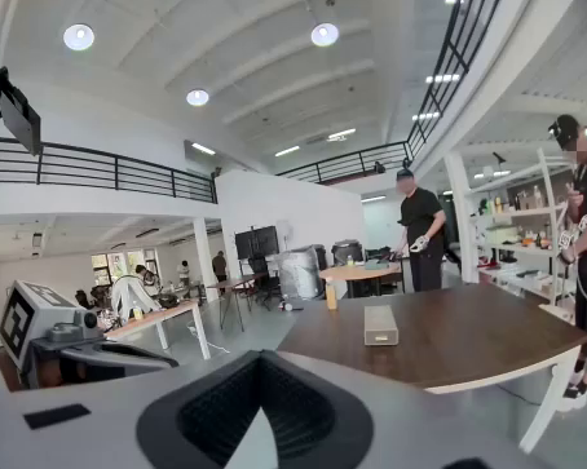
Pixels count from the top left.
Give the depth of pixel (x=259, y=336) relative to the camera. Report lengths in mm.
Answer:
Its depth is about 2384 millimetres.
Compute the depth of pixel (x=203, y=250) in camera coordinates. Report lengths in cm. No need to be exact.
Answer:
Estimated at 481 centimetres.
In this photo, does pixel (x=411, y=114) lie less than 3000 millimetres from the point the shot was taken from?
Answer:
no
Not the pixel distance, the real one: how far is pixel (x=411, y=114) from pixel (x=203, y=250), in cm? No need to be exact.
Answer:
That's roughly 813 centimetres.
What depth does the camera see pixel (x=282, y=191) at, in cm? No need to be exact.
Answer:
It's about 494 centimetres away.
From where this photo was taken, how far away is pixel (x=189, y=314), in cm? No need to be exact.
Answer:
Roughly 377 centimetres from the viewpoint.
